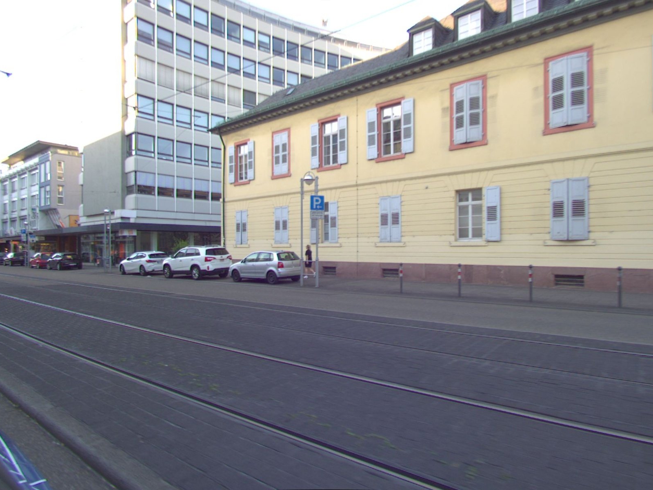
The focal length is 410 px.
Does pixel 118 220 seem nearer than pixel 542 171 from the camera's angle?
No

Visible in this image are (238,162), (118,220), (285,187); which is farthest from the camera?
(118,220)

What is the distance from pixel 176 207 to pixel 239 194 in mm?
14674

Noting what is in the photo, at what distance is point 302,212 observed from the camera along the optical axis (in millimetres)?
21675

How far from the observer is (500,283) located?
49.6 feet

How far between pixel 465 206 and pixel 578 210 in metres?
4.16

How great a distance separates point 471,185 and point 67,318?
13782 mm

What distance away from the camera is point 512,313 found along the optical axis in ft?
30.8

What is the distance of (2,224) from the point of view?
61780mm

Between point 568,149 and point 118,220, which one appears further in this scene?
point 118,220

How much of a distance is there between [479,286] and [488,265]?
3.12 feet

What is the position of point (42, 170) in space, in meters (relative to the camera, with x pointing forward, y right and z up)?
(49.94, -34.80, 8.93)

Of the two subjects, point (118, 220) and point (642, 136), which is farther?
point (118, 220)

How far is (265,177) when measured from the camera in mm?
23551

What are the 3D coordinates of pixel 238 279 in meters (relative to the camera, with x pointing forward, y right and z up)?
(19.12, -4.12, -1.58)

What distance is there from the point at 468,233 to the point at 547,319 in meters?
8.23

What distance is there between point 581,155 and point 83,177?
42927 mm

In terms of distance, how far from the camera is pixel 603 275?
13.1 m

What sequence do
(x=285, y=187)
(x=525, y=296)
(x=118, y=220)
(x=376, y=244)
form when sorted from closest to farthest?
(x=525, y=296)
(x=376, y=244)
(x=285, y=187)
(x=118, y=220)

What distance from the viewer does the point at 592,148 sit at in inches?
521

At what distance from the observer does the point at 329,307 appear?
422 inches

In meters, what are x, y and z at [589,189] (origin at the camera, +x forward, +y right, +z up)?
(13.34, 8.62, 1.77)

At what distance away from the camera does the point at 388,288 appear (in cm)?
1539
